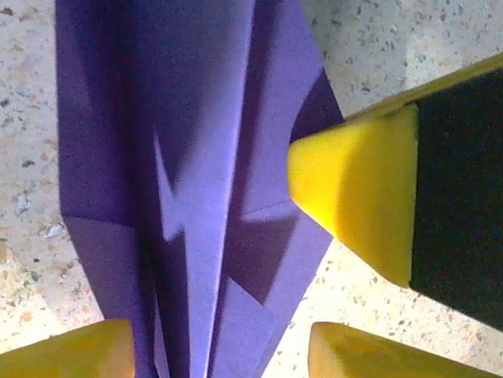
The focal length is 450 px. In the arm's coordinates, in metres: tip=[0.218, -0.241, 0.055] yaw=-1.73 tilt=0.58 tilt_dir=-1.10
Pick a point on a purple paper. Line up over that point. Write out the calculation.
Purple paper: at (153, 198)
Spot straight below the gripper: (168, 294)
Offset right in the image ≈ -0.003 m
Offset up in the image ≈ 0.025 m
Image right, in the arm's axes = (cos(yaw), sin(yaw)) = (cos(-1.73), sin(-1.73)) = (-0.159, -0.987)
Image up, in the arm's axes = (-sin(yaw), cos(yaw)) = (0.987, -0.159)
Move = offset right × image right + offset up × image up = -0.003 × (-0.159, -0.987) + 0.025 × (0.987, -0.159) = (0.025, -0.001) m
Target = tip + move = (0.218, -0.241) + (0.025, -0.001) = (0.243, -0.242) m
Length of the move = √(0.025² + (-0.001)²) = 0.025 m
Lined up before moving (within 0.02 m)? 0.025 ≥ 0.02, so no
